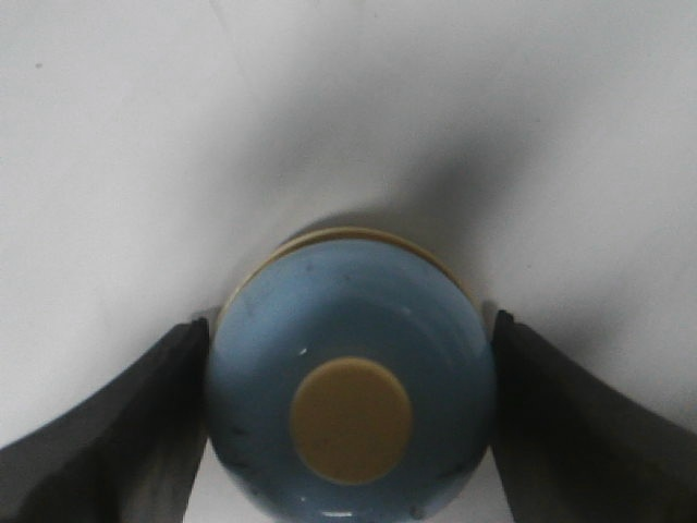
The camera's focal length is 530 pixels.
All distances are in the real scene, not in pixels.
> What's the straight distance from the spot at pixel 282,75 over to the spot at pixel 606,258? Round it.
About 9 cm, straight-line.
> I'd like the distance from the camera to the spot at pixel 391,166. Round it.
Maybe 13 cm.
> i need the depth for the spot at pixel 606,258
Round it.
The depth is 13 cm.
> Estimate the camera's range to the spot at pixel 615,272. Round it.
About 13 cm.
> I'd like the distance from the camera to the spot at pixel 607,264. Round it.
That's 13 cm.
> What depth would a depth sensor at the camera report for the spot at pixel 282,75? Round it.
13 cm.
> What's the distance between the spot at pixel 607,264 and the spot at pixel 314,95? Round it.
I get 8 cm.
